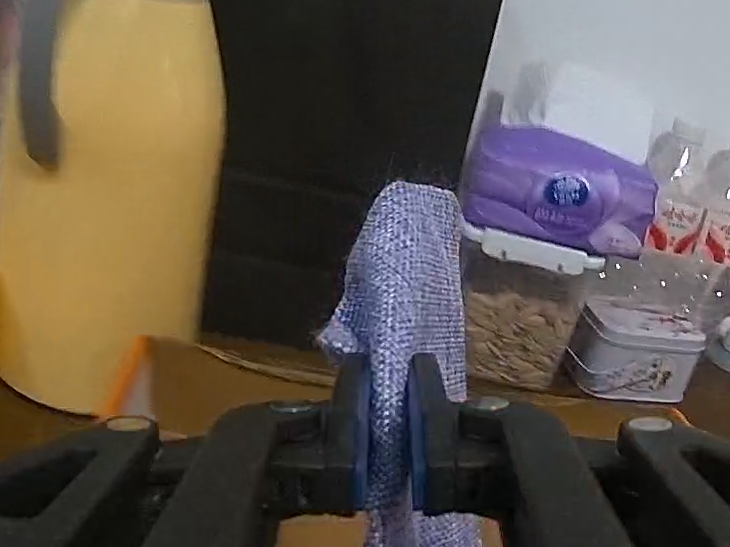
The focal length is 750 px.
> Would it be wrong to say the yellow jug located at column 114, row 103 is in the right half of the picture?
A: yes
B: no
A: yes
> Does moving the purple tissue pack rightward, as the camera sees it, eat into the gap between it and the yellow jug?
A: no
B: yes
A: no
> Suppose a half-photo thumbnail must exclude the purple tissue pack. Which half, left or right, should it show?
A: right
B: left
B: left
